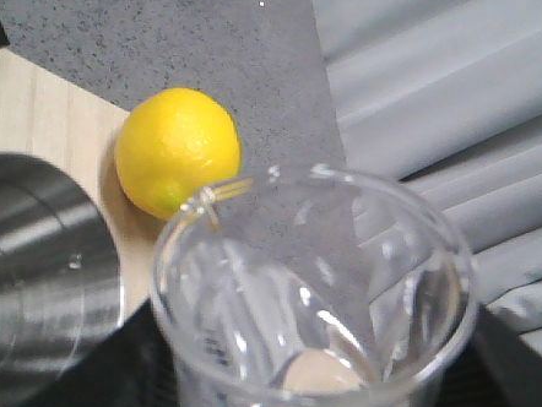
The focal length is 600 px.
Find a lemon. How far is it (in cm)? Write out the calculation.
Pixel: (178, 142)
Opposite edges: (120, 183), (228, 113)
Apparent size = sqrt((228 - 120)**2 + (183 - 113)**2) = 129 px
True size ~ 6.9 cm
Distance from the camera = focal length * true size / apparent size = 600 * 6.9 / 129 = 32.1 cm
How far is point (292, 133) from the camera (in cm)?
60.2
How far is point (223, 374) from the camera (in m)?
0.075
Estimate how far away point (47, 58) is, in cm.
34.9
